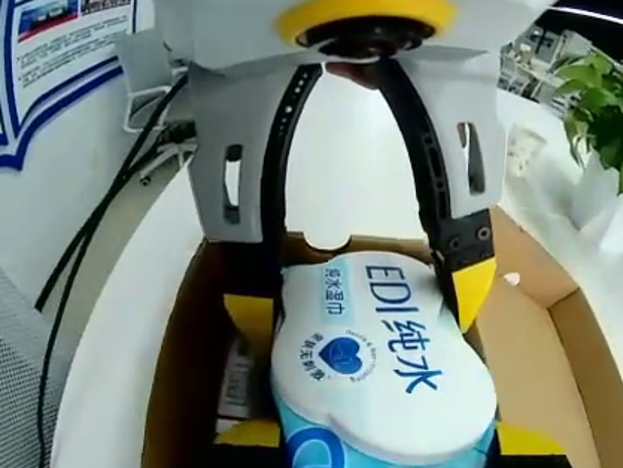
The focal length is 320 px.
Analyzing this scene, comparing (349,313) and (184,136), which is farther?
(184,136)

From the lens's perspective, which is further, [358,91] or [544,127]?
[544,127]

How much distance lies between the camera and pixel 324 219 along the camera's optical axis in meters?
0.339

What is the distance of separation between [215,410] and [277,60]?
18.4cm

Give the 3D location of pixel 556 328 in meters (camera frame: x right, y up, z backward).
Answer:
(0.215, -0.081, -0.208)

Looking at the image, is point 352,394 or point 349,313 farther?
point 349,313

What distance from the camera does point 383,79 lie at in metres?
0.092

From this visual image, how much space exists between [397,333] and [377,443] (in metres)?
0.042

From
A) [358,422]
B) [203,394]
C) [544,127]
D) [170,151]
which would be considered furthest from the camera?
[170,151]

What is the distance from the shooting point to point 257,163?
0.101m

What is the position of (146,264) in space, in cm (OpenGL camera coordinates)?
(-16.7, -2.4, -28.4)

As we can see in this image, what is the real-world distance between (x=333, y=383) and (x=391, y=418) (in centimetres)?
2.0

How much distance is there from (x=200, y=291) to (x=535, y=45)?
6.964 meters

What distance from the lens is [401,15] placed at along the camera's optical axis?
1.53 inches

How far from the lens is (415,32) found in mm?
42

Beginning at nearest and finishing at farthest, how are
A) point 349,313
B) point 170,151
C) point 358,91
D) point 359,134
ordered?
1. point 349,313
2. point 359,134
3. point 358,91
4. point 170,151

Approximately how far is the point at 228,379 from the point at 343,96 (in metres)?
0.683

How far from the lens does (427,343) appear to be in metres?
0.097

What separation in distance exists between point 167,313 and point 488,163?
0.254 metres

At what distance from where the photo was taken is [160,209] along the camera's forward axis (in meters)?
0.350

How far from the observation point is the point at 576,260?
1.021 ft

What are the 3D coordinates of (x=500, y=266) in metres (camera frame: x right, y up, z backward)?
(0.135, -0.021, -0.197)

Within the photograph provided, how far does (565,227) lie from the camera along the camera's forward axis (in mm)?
368
